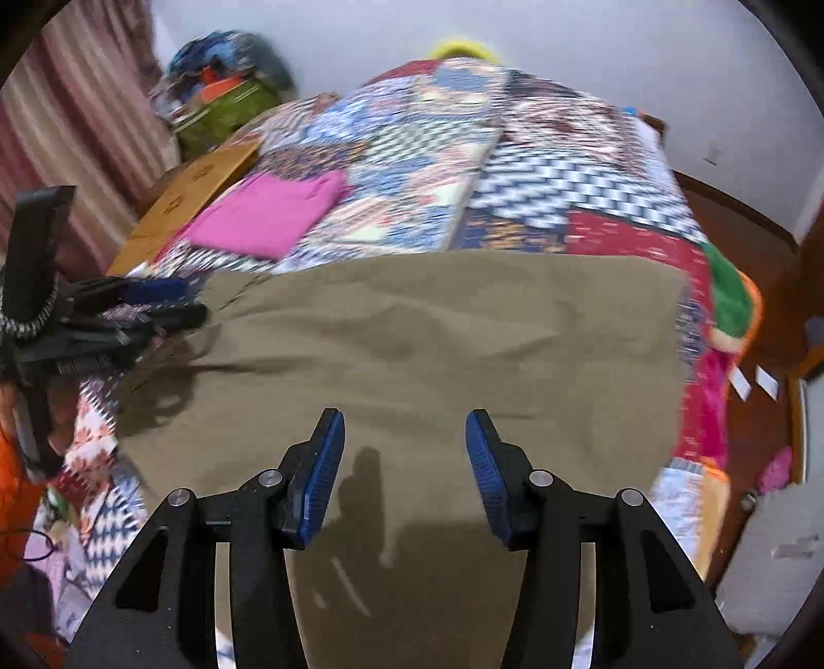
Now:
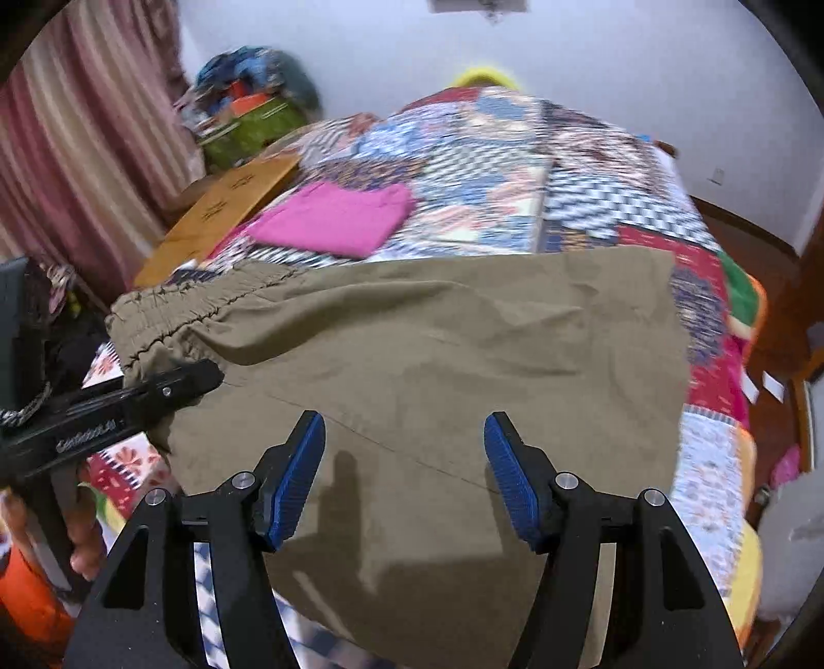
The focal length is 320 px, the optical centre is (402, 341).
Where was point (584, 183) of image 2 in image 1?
[535, 159]
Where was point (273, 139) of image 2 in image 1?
[242, 123]
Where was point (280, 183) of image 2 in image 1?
[237, 173]
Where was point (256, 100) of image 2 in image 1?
[228, 84]
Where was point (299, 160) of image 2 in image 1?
[259, 146]
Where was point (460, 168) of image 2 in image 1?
[405, 148]
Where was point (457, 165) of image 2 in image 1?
[402, 145]
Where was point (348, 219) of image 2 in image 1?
[273, 216]
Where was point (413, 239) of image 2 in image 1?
[317, 243]
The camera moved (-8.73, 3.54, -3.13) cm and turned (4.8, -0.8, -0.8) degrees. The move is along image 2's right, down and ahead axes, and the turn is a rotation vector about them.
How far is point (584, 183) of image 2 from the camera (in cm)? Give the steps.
In image 1: (535, 159)
Lens distortion: too large to triangulate
Estimated depth ≈ 33.3 cm
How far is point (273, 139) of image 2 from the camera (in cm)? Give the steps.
In image 1: (242, 123)
Lens distortion: too large to triangulate
Estimated depth ≈ 126.9 cm
